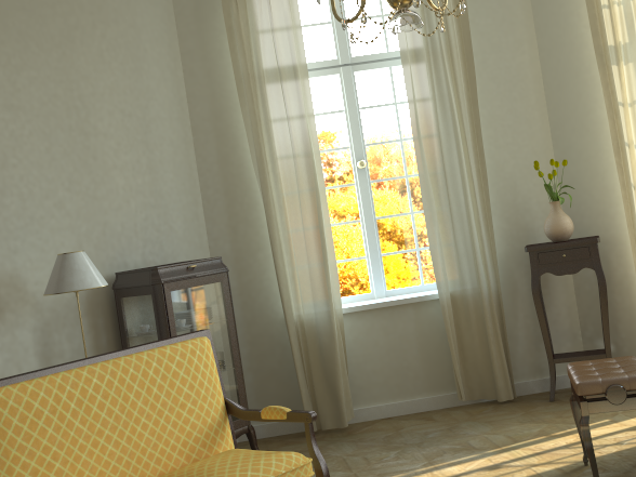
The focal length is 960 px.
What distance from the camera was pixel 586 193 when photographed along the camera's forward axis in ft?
23.5

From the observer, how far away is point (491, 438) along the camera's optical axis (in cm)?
611

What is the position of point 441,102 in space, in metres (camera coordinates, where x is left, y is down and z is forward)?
(-0.91, -1.00, 7.06)

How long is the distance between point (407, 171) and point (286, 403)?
2025 mm

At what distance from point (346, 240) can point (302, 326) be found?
0.85 m

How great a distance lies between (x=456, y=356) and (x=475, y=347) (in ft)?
0.50

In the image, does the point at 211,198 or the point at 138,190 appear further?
the point at 211,198

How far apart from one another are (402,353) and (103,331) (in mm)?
2254

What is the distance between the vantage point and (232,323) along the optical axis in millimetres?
6429

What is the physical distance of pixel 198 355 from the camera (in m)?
4.38

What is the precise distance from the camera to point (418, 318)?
284 inches

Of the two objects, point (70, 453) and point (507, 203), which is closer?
point (70, 453)

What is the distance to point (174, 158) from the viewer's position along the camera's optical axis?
6922 mm

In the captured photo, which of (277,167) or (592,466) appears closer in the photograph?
(592,466)

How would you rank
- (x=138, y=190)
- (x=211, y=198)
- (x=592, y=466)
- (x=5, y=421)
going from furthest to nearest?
1. (x=211, y=198)
2. (x=138, y=190)
3. (x=592, y=466)
4. (x=5, y=421)

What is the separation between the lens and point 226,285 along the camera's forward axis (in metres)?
6.43

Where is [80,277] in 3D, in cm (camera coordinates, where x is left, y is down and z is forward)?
(137, 22, 551)

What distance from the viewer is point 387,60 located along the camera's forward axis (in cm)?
755

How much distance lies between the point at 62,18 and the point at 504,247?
359 cm

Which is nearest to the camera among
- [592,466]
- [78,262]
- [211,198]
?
[592,466]

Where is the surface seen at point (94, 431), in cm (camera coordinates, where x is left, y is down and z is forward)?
(90, 78, 387)

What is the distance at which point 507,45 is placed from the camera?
7.28 metres

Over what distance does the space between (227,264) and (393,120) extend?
1.74 meters
